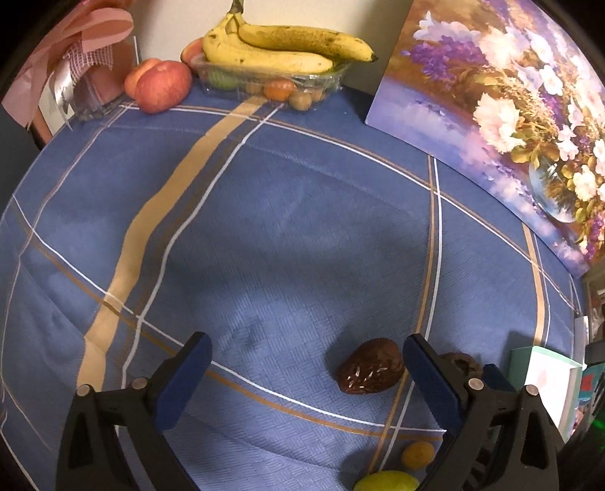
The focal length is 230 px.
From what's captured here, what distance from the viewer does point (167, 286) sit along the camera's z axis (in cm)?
13.9

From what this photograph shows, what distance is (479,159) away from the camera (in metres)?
0.209

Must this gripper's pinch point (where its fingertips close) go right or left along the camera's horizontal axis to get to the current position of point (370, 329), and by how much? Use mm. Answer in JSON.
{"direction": "right", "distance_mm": 45}

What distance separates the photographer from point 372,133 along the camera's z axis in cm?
22.7

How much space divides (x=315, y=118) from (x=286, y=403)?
269 mm

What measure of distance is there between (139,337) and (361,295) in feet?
0.521

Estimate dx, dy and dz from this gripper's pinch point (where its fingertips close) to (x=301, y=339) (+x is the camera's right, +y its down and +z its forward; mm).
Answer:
(-2, 13, 12)

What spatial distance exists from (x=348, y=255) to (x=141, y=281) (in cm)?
15.3

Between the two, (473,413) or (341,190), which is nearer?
(473,413)

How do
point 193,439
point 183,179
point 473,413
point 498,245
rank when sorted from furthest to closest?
point 498,245
point 183,179
point 193,439
point 473,413

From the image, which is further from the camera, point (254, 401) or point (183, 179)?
point (183, 179)

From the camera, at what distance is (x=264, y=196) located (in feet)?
0.566

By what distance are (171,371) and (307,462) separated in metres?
0.115

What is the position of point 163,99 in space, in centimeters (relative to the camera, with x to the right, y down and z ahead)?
(-16.7, -19.5, 18.2)

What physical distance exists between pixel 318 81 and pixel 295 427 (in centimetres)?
31.3

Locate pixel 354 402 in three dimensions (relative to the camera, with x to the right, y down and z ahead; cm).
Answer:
(3.3, 9.2, 13.4)

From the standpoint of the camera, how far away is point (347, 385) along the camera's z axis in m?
0.124

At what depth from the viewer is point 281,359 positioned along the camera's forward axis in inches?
5.38

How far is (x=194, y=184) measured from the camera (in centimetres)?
16.7

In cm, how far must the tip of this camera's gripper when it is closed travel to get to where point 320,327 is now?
2.0

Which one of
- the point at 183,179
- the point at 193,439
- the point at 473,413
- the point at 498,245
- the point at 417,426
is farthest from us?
the point at 498,245

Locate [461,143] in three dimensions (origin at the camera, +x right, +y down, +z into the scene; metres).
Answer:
(0.188, -0.147, 0.205)

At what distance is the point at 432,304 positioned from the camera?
0.164 m

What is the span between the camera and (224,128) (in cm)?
19.5

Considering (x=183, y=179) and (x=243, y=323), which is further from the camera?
(x=183, y=179)

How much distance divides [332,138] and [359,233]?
0.368ft

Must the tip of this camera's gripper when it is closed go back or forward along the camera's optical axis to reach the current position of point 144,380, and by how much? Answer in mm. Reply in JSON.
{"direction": "back", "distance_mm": 70}
